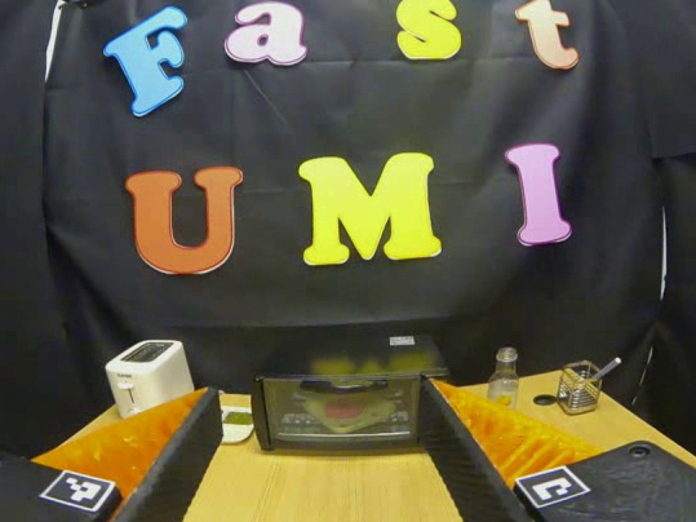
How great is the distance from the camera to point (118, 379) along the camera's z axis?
69.9 cm

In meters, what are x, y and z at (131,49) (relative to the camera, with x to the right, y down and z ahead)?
(-0.631, -0.684, 0.930)

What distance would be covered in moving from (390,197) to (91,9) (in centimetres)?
118.2

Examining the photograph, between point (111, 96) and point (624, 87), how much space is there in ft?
5.001

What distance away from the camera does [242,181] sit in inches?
38.84

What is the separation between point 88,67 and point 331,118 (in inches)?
29.93

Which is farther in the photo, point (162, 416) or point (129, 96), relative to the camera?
point (129, 96)

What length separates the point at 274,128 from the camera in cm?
98.5

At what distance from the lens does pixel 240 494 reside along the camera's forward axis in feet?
1.772

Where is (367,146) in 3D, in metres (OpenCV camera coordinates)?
(0.051, -0.323, 0.995)

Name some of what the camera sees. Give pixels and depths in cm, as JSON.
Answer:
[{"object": "electric oven", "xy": [340, 411], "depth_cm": 64.5}]

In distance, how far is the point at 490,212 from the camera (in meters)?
1.002

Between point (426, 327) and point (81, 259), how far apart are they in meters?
0.909

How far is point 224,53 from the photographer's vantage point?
0.963 meters

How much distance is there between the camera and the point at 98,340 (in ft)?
3.194

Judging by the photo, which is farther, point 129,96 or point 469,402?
point 129,96

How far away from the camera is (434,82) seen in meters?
0.984
